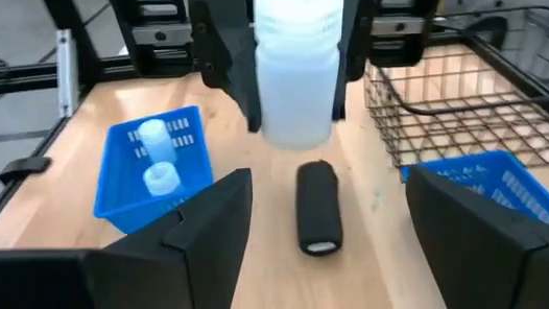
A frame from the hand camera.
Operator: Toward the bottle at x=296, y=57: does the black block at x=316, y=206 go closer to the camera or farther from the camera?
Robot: Closer.
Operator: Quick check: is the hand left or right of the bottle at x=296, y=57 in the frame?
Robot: Right.
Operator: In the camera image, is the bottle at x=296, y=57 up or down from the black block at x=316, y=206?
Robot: Up.
